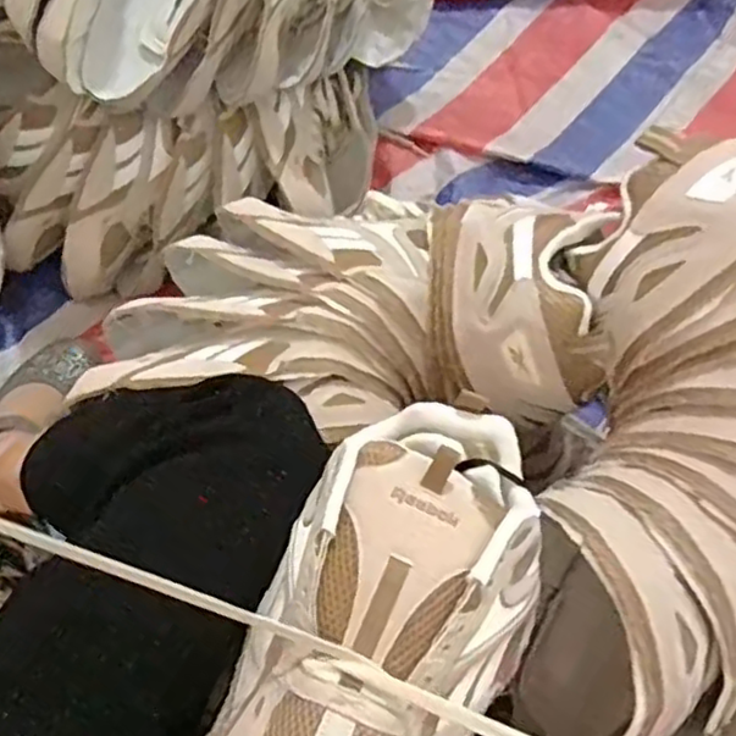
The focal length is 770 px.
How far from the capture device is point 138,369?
54.1 centimetres

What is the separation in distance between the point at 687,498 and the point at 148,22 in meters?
0.618

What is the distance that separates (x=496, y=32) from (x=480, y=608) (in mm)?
822

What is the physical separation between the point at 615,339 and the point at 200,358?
275 mm

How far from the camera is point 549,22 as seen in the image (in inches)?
39.63

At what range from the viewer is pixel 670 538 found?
411mm

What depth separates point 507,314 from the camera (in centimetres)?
50.0

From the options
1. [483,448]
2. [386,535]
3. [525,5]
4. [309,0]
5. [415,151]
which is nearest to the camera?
[386,535]

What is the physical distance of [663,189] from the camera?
1.520 feet

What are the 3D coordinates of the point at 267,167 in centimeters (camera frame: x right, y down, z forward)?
(-9.9, -19.3, 74.8)

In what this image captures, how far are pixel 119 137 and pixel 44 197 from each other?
0.308 ft

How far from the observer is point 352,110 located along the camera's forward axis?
80.9 centimetres

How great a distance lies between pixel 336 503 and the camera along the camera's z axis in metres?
0.384

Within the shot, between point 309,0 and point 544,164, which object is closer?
point 309,0

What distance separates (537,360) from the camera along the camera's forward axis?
0.498m

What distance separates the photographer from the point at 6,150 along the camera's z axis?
2.369 ft

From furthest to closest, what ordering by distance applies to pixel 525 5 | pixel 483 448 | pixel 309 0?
pixel 525 5
pixel 309 0
pixel 483 448

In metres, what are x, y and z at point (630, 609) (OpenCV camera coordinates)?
(0.128, 0.120, 0.399)

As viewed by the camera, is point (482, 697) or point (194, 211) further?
point (194, 211)

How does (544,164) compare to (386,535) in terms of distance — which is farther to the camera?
(544,164)

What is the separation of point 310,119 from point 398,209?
0.241 m

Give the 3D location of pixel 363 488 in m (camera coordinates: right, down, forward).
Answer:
(-0.004, 0.061, 0.386)

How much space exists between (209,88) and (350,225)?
235mm
